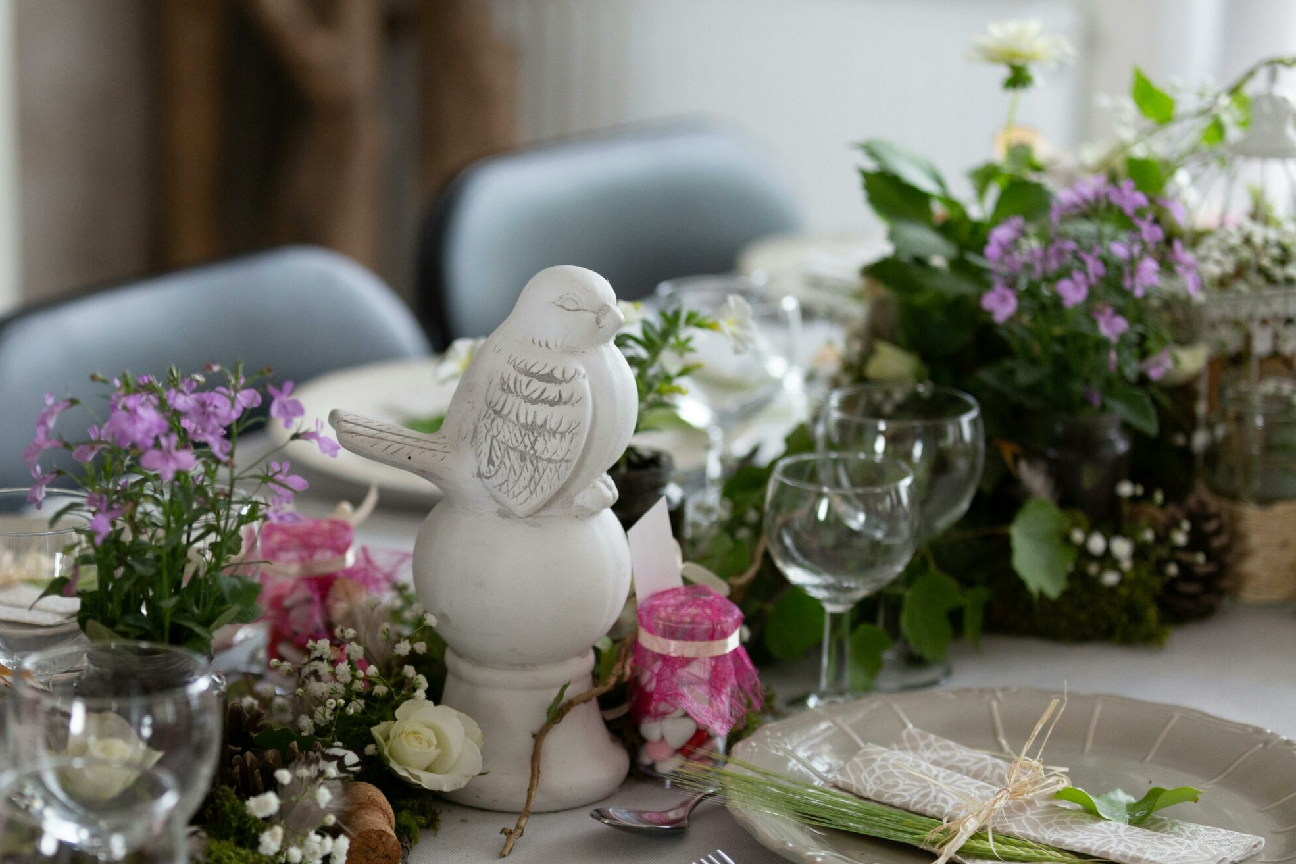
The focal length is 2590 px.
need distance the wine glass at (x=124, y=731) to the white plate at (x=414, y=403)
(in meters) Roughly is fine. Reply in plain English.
The actual distance between the wine glass at (x=124, y=731) and the white plate at (x=414, y=403) is close to 0.81 m.

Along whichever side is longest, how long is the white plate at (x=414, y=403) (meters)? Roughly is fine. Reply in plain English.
Measured end to end, the white plate at (x=414, y=403) is approximately 0.27 m.

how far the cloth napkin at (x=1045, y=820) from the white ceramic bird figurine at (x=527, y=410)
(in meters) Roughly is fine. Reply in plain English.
The segment joining the cloth napkin at (x=1045, y=820) and the white ceramic bird figurine at (x=527, y=410) has a length of 0.27 m.

